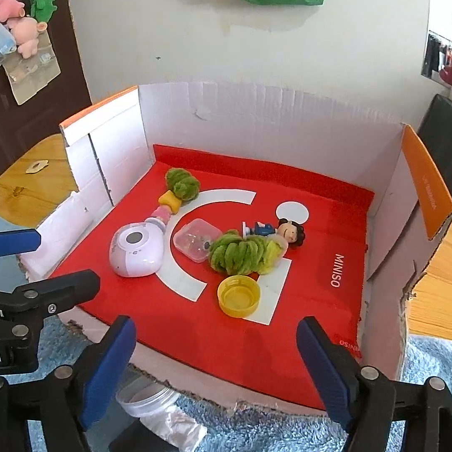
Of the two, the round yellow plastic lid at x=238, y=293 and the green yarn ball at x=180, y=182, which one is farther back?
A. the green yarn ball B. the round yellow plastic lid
A
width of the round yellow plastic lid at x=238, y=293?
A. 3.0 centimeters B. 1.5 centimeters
A
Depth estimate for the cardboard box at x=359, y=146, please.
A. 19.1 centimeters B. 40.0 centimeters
A
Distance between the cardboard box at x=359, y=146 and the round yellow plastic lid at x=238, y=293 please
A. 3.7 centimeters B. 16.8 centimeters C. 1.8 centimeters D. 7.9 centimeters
B
